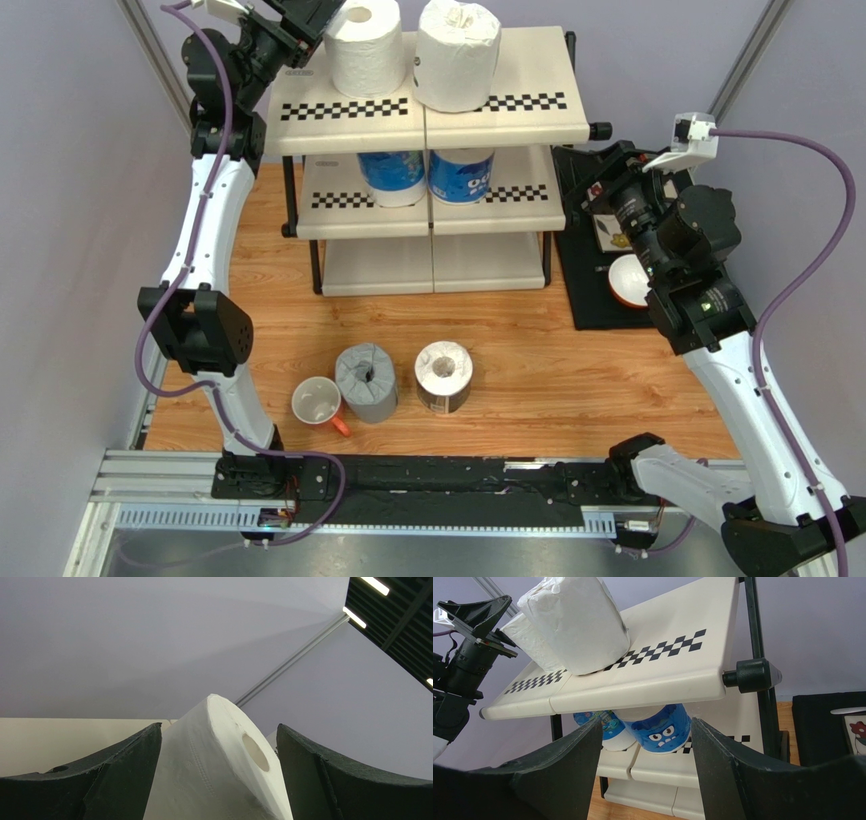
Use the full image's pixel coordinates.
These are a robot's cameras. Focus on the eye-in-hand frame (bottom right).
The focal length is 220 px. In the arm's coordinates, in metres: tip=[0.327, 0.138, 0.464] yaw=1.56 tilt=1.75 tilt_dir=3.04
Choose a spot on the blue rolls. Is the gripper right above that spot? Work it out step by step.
Blue rolls: at (661, 729)
Spot straight below the gripper: (656, 737)
Gap right in the picture ≈ -0.048 m (measured parallel to the ground, though from here the point appears right of the landing spot)
Gap up in the picture ≈ 0.138 m
Picture right, in the arm's axes = (cos(yaw), sin(yaw)) = (cos(1.56), sin(1.56)) = (0.011, 1.000)
Picture up, in the arm's axes = (-sin(yaw), cos(yaw)) = (-1.000, 0.011)
Move = gap right · picture right + gap up · picture up = -0.048 · (0.011, 1.000) + 0.138 · (-1.000, 0.011) = (-0.139, -0.046) m
Target = tip + move = (0.327, 0.138) + (-0.139, -0.046) = (0.188, 0.092) m
Distance to move = √((-0.139)² + (-0.046)²) = 0.146 m
Lined up (within 0.02 m)? 0.146 ≥ 0.02, so no
